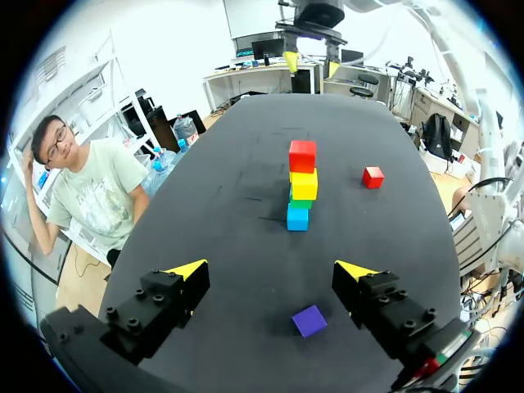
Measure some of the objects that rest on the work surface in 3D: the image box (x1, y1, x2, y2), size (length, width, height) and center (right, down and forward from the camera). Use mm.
blue cube: [287, 203, 309, 231], [30, 25, 34], [53, 35, 250] mm

